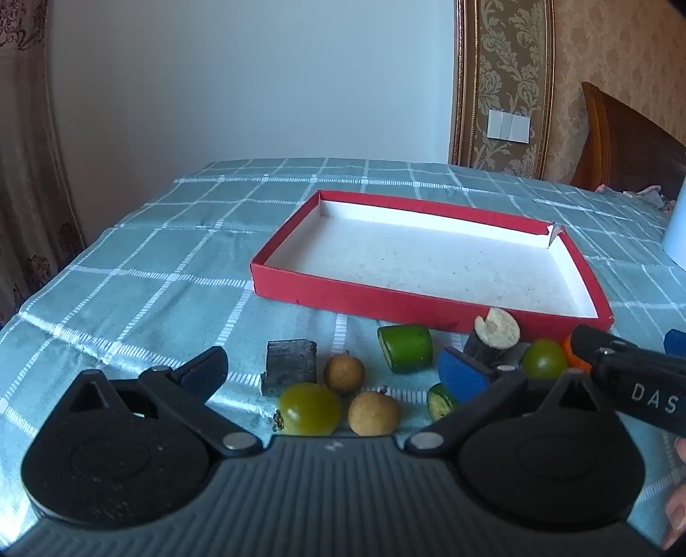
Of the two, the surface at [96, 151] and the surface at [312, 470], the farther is the surface at [96, 151].
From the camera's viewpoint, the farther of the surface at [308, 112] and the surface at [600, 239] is the surface at [308, 112].
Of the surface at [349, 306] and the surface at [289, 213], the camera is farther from the surface at [289, 213].
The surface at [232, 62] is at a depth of 706 millimeters.
